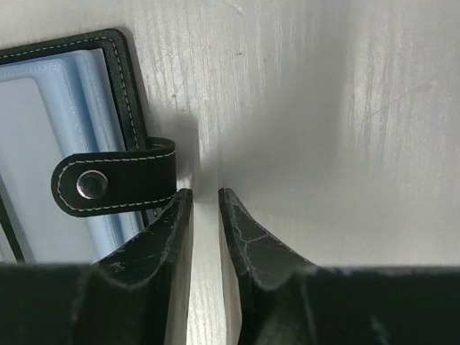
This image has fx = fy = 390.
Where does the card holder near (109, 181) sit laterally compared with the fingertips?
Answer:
Left: 0.031 m
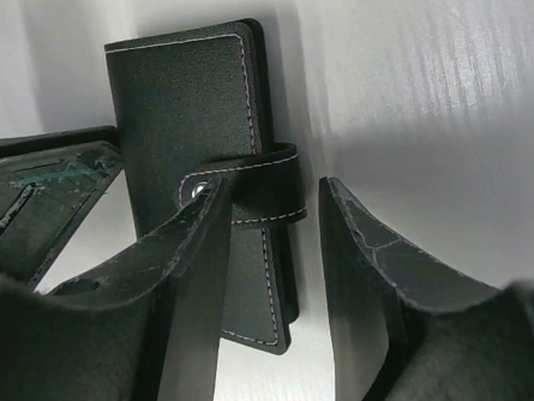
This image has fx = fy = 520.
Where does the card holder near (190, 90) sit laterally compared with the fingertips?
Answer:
Left: 0.027 m
